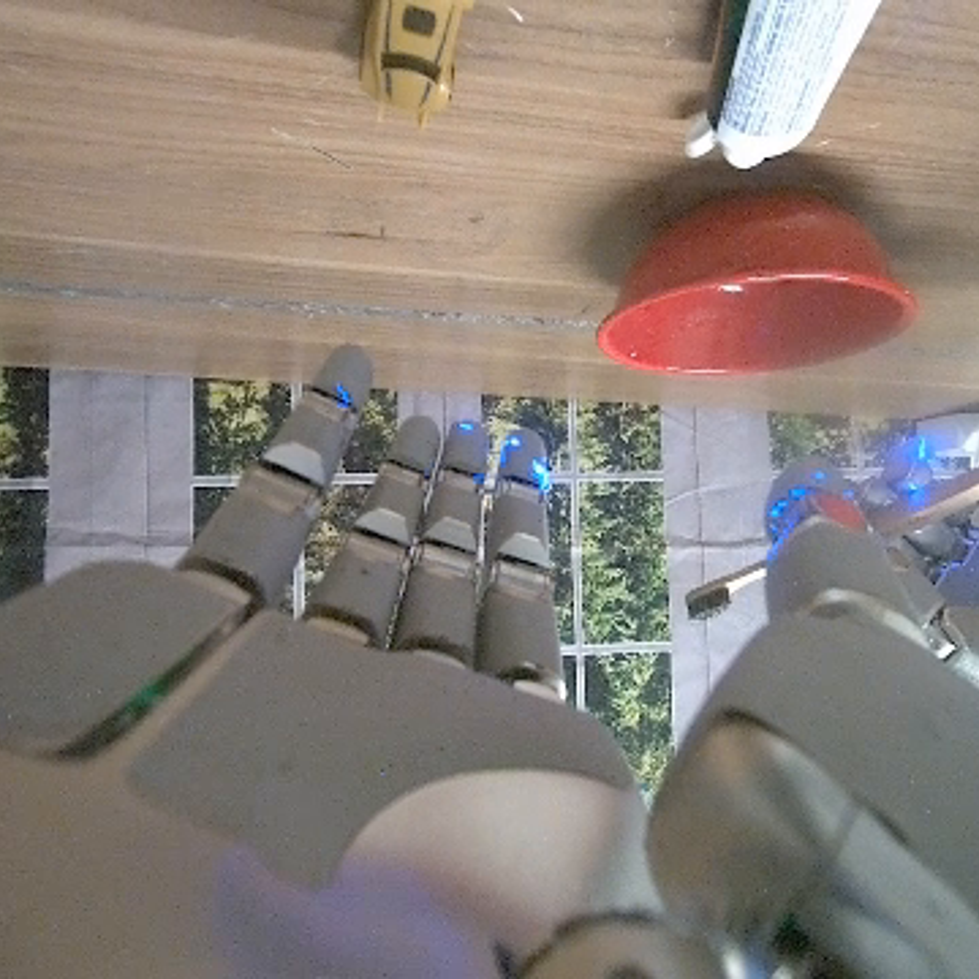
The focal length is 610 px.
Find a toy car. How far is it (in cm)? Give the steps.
Pixel: (409, 50)
Edge pixels: (363, 52), (452, 63)
Size in the image = √((452 − 363)² + (63 − 52)²) = 90 px
True size ≈ 2.9 cm
Distance = focal length × true size / size in the image = 610 × 2.9 / 90 = 19.7 cm
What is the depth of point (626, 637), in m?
0.757
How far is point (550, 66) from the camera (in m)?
0.223
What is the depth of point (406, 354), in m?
0.584
